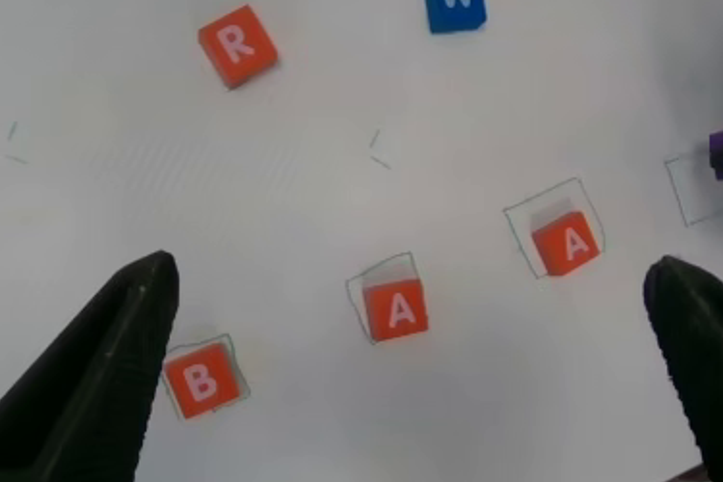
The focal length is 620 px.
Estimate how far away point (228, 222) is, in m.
0.330
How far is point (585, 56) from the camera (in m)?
0.388
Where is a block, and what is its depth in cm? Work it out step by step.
Pixel: (236, 39)
Edge pixels: (221, 18), (255, 74)
Size in the image = √((255 - 221)² + (74 - 18)²) = 66 px
Real size ≈ 3.2 cm
Depth = focal length × real size / size in the image = 620 × 3.2 / 66 = 30.1 cm
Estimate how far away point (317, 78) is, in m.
0.342
